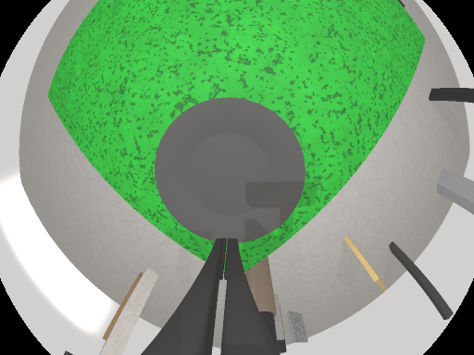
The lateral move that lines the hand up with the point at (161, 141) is 10.0 cm to the left.
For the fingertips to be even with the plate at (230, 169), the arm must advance 12.7 cm.
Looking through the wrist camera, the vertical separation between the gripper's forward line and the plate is 1.9 cm up.
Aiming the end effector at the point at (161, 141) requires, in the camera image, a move up.
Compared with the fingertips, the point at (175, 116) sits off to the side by 8.4 cm to the left.
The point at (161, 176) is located 16.0 cm from the end effector's fingertips.
